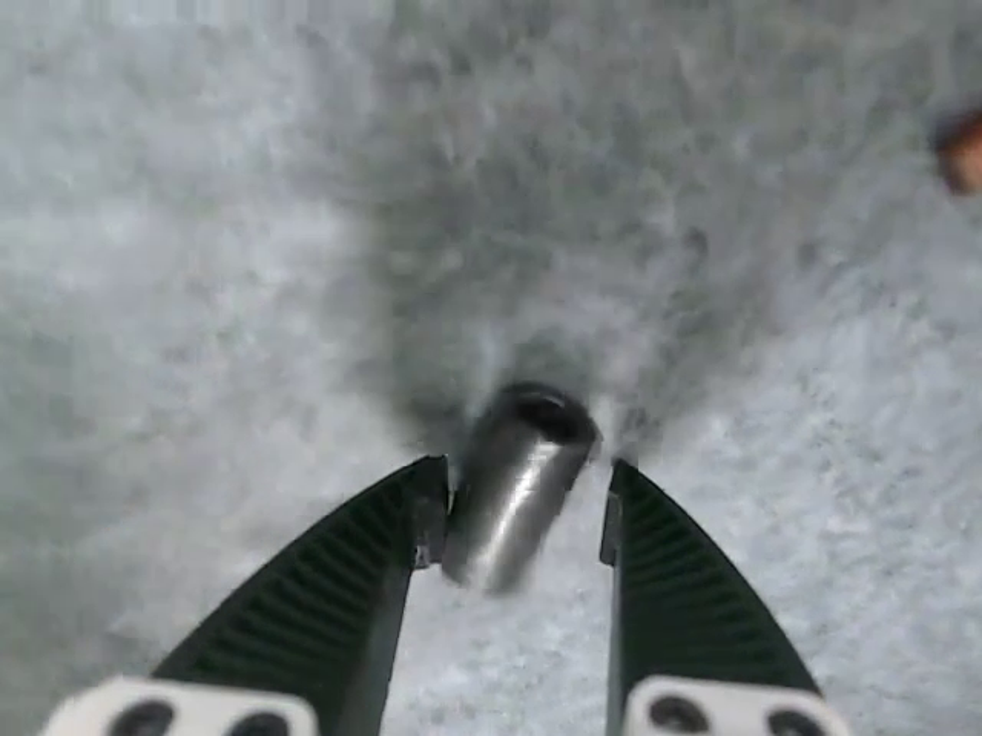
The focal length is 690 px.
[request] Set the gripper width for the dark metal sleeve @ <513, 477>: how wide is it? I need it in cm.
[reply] 1.9 cm
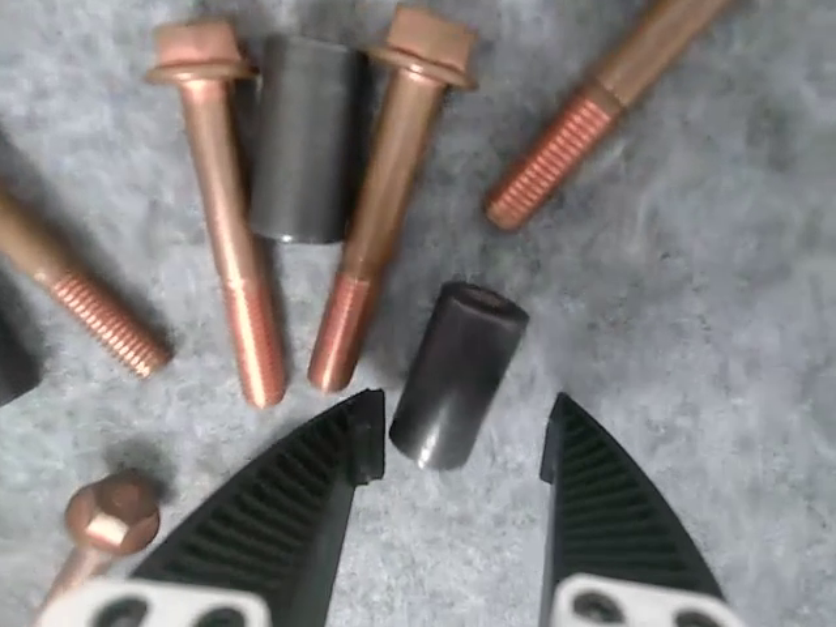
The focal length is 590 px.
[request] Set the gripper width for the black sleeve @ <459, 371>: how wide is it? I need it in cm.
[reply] 1.7 cm
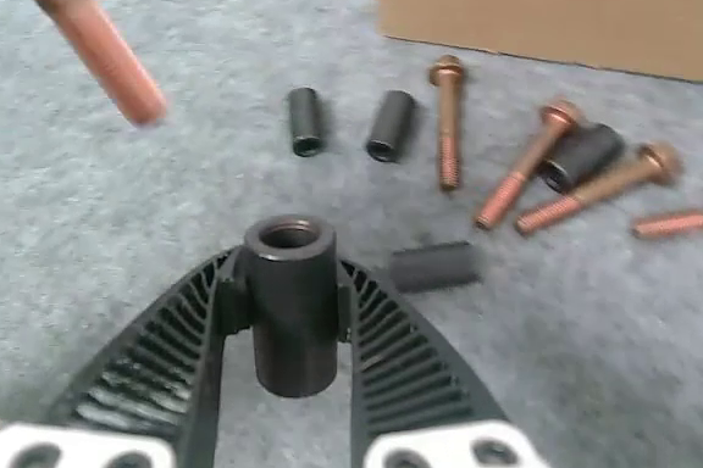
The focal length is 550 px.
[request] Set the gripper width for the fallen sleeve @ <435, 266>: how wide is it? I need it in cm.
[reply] 1.8 cm
